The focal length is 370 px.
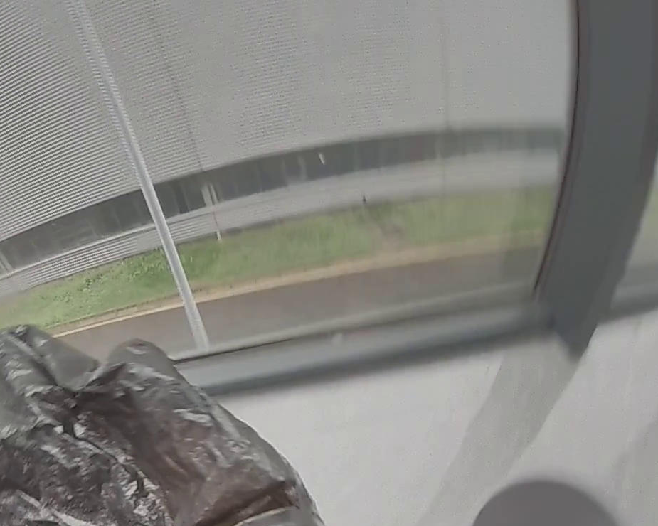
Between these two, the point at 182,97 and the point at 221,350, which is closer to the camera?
the point at 182,97

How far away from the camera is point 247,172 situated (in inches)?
22.29

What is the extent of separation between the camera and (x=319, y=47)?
0.519m

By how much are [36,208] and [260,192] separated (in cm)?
35.2

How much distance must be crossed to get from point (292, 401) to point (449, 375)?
0.337m

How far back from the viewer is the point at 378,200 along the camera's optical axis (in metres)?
0.665

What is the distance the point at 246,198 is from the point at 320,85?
0.653 ft

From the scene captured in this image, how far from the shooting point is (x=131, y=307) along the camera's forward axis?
0.602 metres

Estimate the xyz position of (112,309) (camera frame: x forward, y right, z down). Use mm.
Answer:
(588, -385, 69)

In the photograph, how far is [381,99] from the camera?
1.911ft

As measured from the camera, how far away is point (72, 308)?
55.5 centimetres

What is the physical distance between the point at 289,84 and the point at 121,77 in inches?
8.87

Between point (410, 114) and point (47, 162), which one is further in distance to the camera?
point (410, 114)

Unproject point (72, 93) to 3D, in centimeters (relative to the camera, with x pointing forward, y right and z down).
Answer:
(42.0, -31.4, -25.6)

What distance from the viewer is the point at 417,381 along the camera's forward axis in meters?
0.762

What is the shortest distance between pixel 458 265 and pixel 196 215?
527mm

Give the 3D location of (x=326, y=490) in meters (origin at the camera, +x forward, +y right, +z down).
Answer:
(0.550, 0.018, 0.368)

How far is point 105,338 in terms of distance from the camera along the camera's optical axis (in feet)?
2.005

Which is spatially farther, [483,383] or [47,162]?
[483,383]

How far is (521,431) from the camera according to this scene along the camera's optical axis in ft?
2.183

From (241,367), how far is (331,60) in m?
0.563
